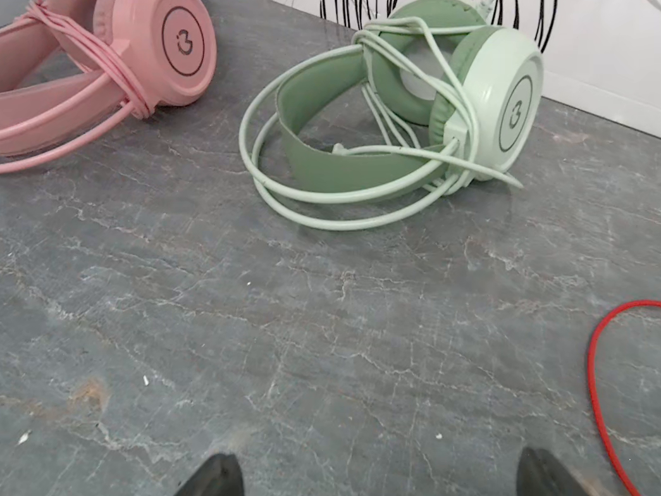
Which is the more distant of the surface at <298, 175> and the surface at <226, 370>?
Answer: the surface at <298, 175>
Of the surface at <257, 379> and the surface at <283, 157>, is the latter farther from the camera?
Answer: yes
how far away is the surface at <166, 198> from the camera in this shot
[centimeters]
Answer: 32.2 centimetres
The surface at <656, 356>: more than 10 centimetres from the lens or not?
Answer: yes
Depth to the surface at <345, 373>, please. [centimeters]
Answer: 22.9 centimetres
